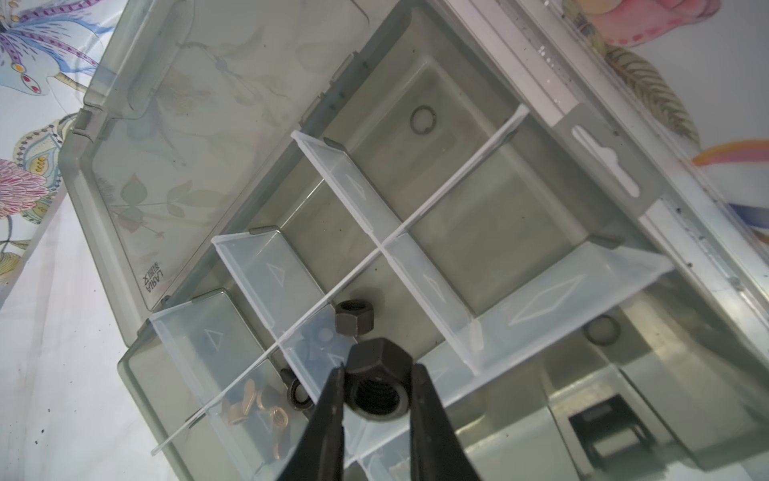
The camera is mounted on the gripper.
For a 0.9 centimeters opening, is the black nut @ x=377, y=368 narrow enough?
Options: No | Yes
No

